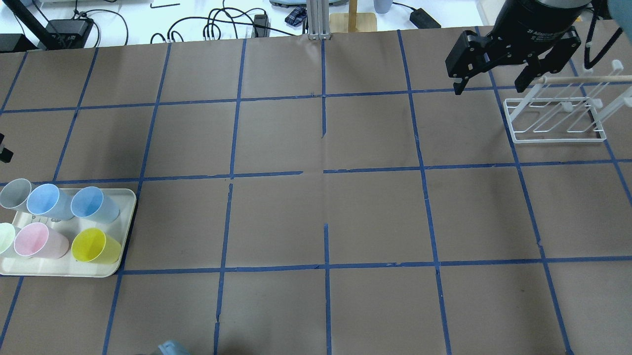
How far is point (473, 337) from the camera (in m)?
0.71
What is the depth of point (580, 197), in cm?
82.3
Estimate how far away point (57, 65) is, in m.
1.09
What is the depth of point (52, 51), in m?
1.13
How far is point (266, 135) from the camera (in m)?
0.94
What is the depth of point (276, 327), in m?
0.74
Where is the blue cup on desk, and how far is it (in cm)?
(381, 6), 118.1 cm
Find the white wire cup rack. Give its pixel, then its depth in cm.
(561, 112), 90.4 cm
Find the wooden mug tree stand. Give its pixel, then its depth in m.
(352, 21), 1.137 m
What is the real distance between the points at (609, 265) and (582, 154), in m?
0.28
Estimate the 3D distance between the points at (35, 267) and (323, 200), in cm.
70.3
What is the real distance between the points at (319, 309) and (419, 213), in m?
0.32
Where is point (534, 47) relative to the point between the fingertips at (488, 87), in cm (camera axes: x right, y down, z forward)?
-0.9, -1.3, -12.5
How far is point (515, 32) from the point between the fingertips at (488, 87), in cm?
13.6
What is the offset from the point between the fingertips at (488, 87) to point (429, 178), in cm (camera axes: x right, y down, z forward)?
2.4, 13.7, 34.6
